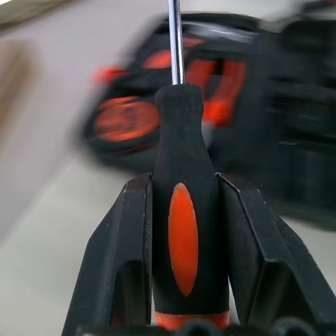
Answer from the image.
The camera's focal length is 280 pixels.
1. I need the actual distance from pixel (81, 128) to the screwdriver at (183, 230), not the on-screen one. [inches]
7.7 inches
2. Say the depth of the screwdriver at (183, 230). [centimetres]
7.6 centimetres
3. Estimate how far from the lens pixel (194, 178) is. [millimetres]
82 millimetres
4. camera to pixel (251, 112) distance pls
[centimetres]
23.5 centimetres
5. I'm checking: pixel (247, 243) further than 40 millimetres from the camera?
yes
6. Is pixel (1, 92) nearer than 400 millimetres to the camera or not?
yes
